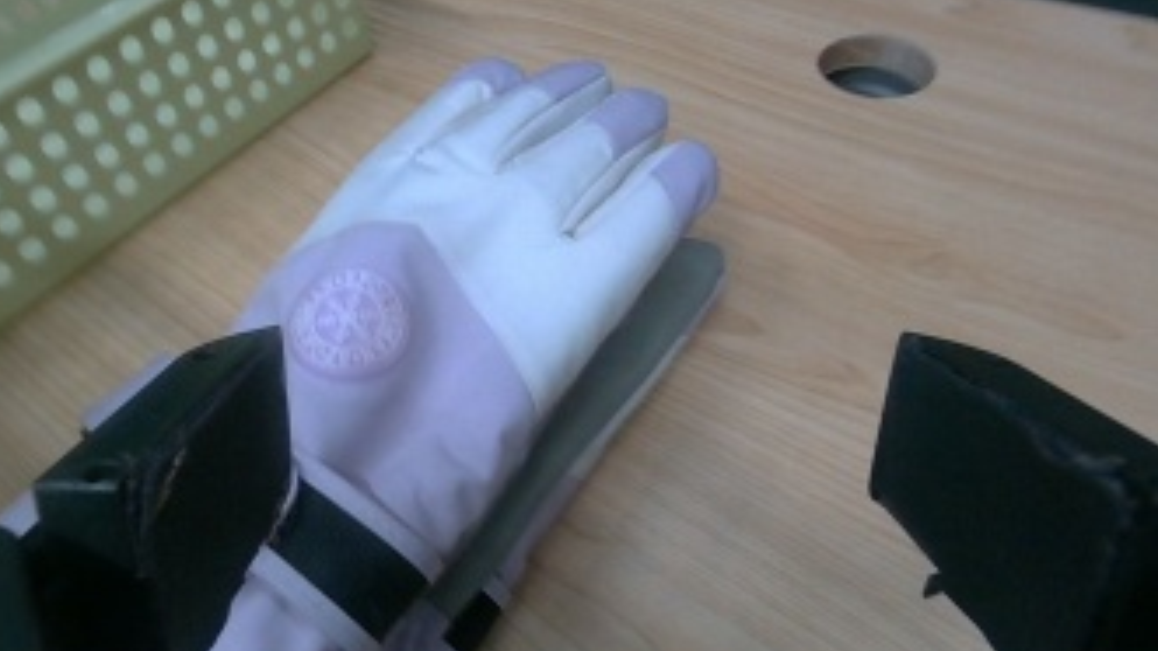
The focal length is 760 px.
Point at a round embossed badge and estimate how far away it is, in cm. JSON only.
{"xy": [351, 316], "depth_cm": 18.4}
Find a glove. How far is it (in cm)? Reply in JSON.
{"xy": [449, 295], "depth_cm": 19.5}
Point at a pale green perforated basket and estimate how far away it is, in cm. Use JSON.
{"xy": [50, 127], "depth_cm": 28.0}
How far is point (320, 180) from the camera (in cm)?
33.9
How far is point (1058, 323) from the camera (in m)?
0.250
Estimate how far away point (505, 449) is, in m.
0.180
